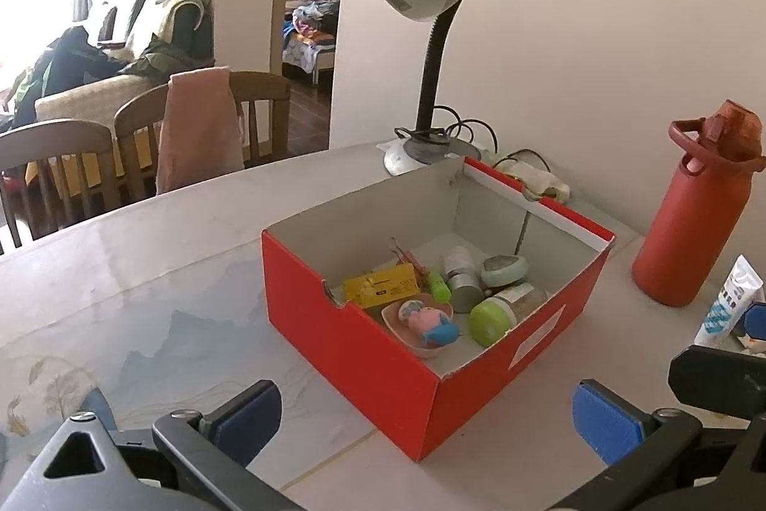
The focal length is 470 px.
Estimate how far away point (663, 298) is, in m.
0.547
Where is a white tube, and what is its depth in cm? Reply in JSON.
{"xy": [728, 304], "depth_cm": 44.7}
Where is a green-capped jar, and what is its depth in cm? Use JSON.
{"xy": [495, 316], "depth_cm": 42.7}
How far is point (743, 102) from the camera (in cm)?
53.4
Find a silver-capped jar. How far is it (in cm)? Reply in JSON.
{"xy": [464, 273], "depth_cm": 47.4}
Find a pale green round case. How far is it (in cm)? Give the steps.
Pixel: (504, 270)
Edge pixels: (480, 278), (526, 262)
Size in pixels = sqrt((526 - 480)^2 + (278 - 262)^2) = 49 px
Actual size ≈ 5.0 cm
Depth = focal length * actual size / size in pixels = 470 * 5.0 / 49 = 48.0 cm
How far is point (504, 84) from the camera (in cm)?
83.7
